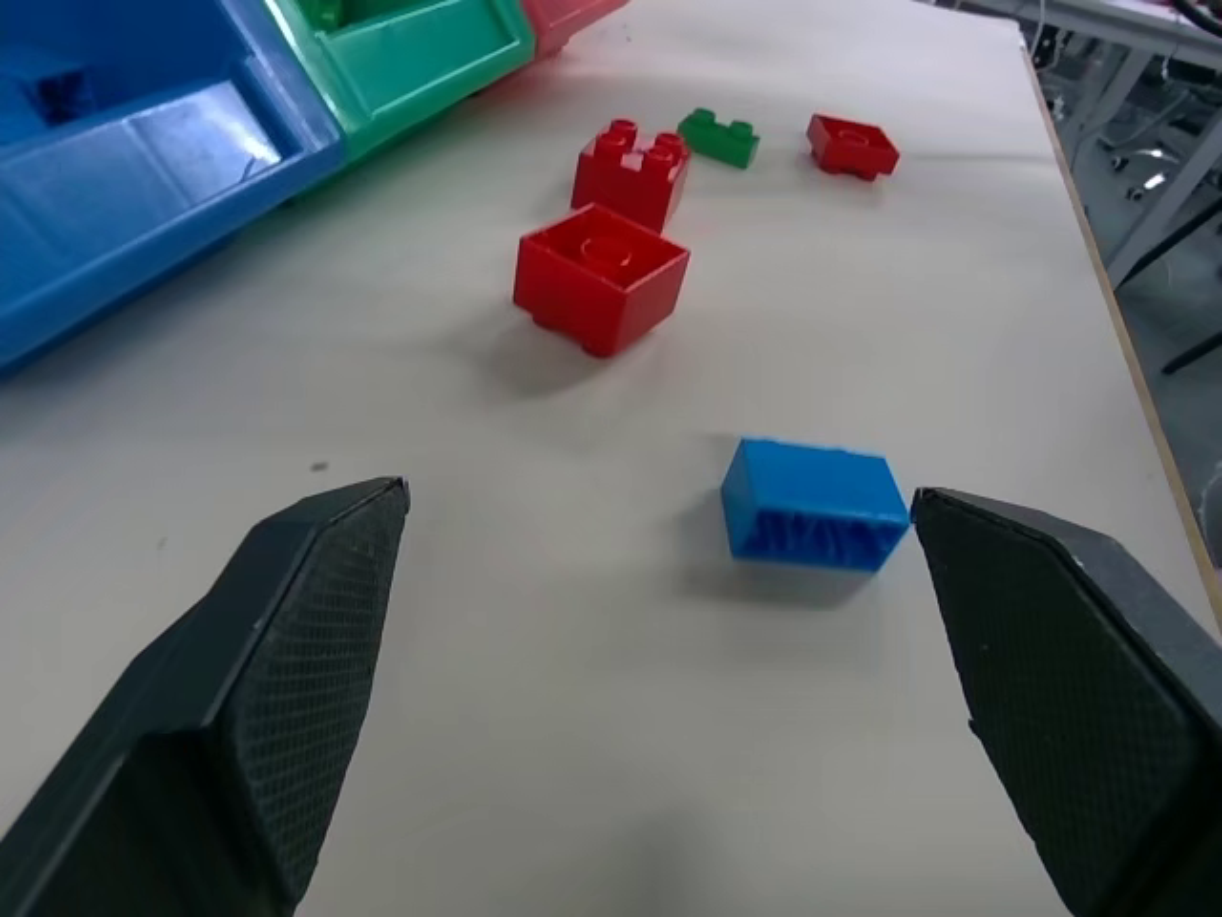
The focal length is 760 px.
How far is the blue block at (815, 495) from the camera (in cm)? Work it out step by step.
Actual span ≈ 2.5 cm
Endpoints: (808, 566), (821, 447)
Span in the image = √((821 - 808)² + (566 - 447)²) = 120 px
Distance = focal length × actual span / span in the image = 760 × 2.5 / 120 = 15.8 cm
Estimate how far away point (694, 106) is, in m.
0.34
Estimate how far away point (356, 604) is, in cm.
8.2
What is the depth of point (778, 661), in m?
0.14
